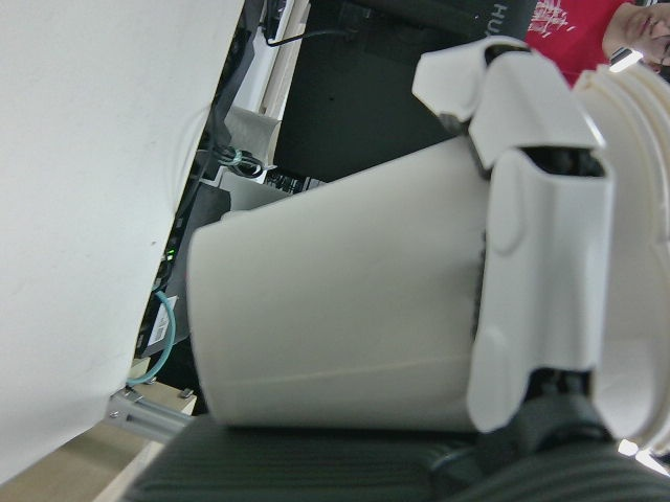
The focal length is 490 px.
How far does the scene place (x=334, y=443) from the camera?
9.4 centimetres

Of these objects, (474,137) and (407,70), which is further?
(407,70)

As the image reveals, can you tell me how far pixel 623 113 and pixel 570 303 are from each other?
1.60 inches

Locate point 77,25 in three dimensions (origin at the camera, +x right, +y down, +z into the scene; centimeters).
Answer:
(-16.2, -14.4, 30.4)

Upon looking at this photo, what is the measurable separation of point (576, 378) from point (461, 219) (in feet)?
0.117

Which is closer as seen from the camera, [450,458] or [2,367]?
[450,458]

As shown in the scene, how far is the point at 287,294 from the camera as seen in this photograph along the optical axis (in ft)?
0.326

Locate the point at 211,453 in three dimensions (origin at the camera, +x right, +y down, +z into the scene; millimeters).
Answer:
(-24, 38, 92)

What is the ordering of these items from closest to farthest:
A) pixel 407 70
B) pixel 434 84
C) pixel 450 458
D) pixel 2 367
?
pixel 450 458 → pixel 434 84 → pixel 2 367 → pixel 407 70

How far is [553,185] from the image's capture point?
0.244 ft

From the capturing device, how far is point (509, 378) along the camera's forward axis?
80 millimetres

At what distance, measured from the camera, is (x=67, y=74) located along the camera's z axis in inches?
12.16

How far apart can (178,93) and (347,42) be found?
352mm

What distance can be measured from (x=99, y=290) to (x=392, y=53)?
20.47 inches

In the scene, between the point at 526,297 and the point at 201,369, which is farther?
the point at 201,369

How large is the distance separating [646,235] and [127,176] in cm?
41.7

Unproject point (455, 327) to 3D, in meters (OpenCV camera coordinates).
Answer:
(0.023, 0.014, 0.093)

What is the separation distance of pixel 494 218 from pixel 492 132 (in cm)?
1.7

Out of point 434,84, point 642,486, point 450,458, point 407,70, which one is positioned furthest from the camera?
point 407,70

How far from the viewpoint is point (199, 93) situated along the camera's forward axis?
50.4 cm

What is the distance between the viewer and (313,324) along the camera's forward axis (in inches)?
3.83

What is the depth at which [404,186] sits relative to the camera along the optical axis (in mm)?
106

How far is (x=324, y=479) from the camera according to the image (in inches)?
3.22
